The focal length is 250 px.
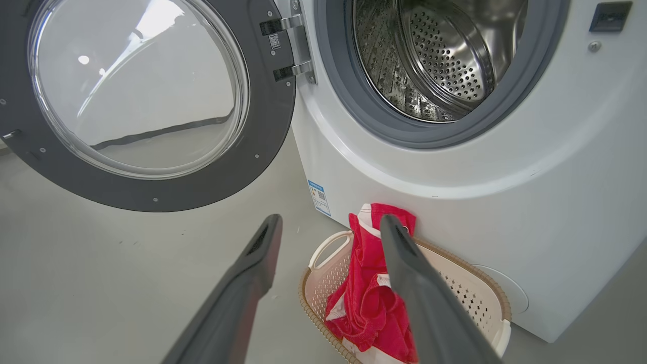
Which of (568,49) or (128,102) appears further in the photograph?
(128,102)

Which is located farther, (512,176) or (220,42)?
(220,42)

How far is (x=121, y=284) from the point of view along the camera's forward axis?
78.0 centimetres

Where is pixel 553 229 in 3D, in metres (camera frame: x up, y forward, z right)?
(-0.034, 0.300, 0.295)

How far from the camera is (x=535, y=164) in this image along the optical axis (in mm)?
286

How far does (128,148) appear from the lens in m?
0.403

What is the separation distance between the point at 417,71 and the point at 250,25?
1.714ft

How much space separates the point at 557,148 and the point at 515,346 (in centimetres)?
37.6

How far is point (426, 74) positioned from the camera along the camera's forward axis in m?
0.710

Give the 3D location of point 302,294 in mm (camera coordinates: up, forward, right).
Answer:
(-163, 434, -32)

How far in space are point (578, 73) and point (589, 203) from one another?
139 millimetres

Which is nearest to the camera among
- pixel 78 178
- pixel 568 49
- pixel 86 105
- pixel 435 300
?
pixel 435 300

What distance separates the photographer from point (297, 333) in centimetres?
54.1

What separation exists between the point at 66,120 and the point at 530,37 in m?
0.597

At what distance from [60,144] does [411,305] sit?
559 mm

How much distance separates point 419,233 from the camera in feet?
1.599

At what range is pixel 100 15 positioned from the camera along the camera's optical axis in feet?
1.042

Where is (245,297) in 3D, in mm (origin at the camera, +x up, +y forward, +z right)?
(-28, 72, -22)

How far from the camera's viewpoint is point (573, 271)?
0.307 m

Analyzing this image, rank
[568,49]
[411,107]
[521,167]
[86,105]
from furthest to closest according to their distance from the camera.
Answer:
[411,107] > [86,105] > [521,167] > [568,49]

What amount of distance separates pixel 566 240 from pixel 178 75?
0.601 m

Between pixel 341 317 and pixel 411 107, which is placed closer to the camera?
pixel 341 317

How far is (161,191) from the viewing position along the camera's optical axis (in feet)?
1.603
